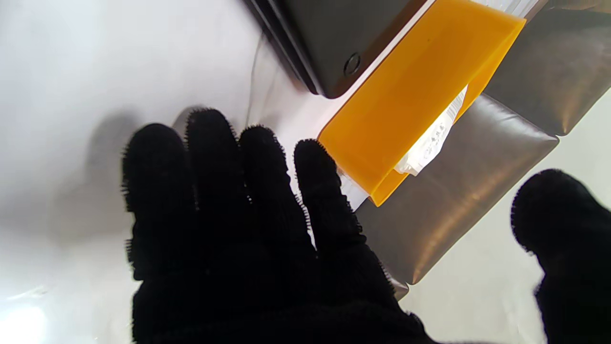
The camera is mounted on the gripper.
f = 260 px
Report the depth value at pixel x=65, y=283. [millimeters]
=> Somewhere near 119 mm.
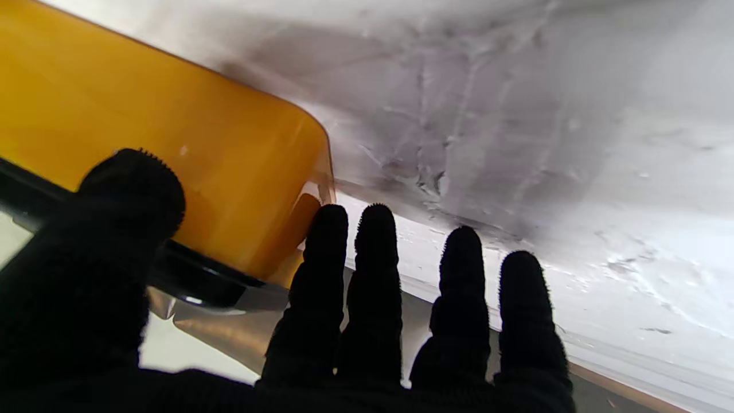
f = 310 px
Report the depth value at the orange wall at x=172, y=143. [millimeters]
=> Somewhere near 98 mm.
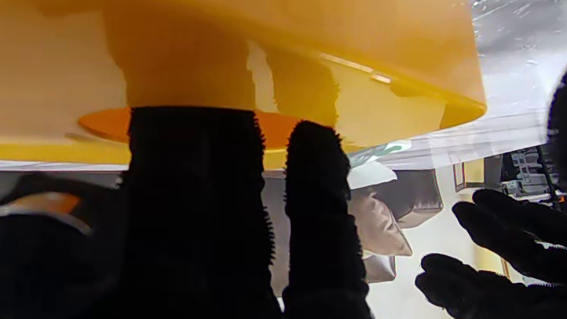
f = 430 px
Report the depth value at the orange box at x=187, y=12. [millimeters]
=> Somewhere near 66 mm.
